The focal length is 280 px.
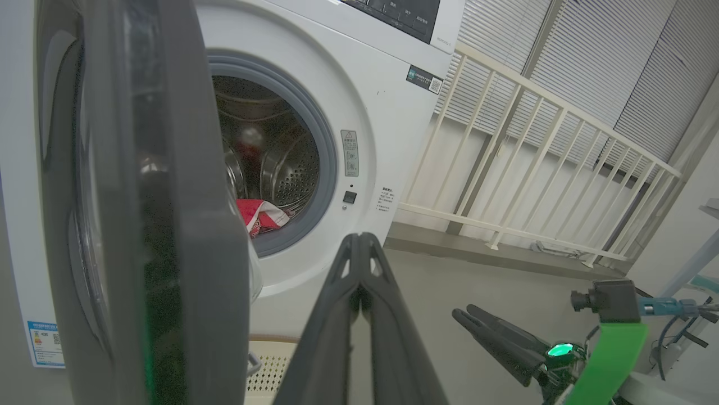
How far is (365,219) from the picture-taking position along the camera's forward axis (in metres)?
0.50

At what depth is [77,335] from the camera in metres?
0.31

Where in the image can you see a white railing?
[533, 169]
